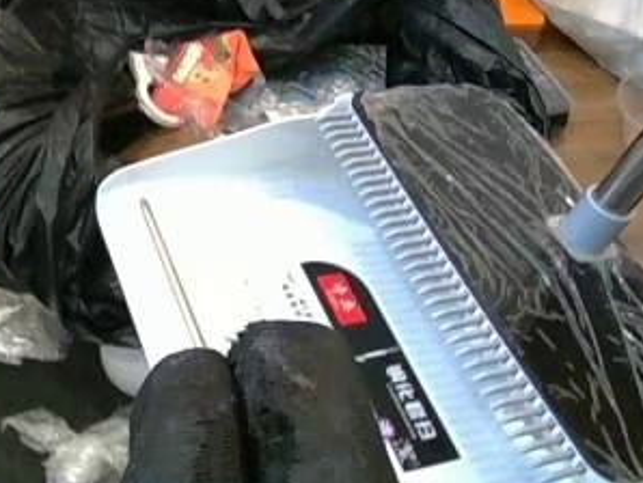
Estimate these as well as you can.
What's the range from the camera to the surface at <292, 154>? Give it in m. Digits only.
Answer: 0.530
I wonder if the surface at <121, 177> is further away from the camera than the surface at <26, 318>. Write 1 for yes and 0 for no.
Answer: 0
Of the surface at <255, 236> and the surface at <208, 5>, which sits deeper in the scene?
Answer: surface at <208, 5>
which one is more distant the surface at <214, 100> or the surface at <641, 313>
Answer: surface at <214, 100>
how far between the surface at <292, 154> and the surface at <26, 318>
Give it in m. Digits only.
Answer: 0.437
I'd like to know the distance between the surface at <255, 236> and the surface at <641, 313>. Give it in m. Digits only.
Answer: 0.207
